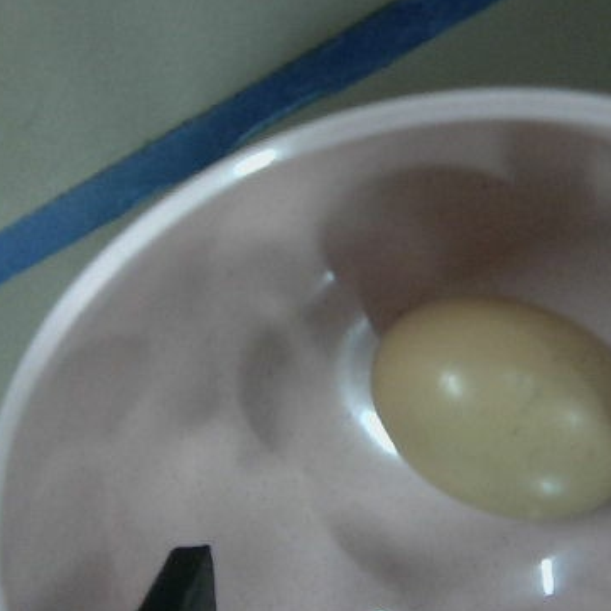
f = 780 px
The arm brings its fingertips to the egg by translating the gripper 11 mm right, 34 mm up and 0 mm forward.
